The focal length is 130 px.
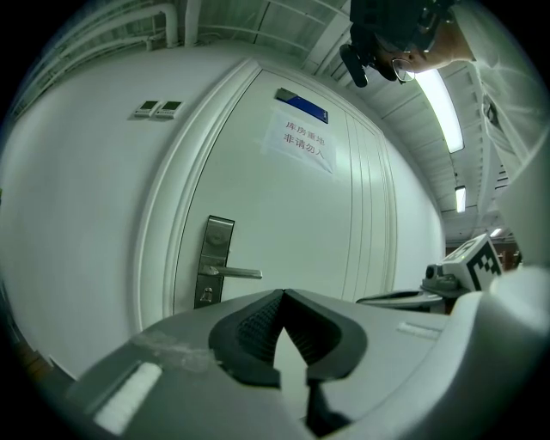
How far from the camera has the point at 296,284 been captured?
1.265 ft

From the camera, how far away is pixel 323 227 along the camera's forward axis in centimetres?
44.4

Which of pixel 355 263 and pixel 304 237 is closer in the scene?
pixel 304 237

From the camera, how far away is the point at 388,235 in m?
0.59

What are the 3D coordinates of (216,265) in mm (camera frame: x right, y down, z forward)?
(-160, 118, 313)

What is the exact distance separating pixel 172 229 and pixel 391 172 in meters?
1.20

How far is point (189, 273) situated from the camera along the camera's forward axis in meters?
0.29

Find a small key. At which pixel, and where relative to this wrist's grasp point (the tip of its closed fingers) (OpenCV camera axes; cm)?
(207,295), offset (-19.0, 14.2, 18.1)

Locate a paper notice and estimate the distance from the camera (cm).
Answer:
[301,138], 46.8 cm

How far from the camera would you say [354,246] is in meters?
0.49

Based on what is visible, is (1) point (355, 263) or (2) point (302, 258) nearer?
(2) point (302, 258)

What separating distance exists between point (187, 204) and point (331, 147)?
0.61 m

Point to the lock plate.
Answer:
(216, 259)

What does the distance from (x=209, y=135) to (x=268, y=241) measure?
1.285 feet

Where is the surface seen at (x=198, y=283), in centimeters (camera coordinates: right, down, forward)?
(-20.3, 16.2, 28.9)

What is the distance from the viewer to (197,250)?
306 millimetres

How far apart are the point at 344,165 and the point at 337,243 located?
357 millimetres

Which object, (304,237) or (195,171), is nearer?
(195,171)

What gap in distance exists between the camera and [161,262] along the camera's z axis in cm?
26.0

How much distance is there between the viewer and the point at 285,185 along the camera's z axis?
41.8 cm
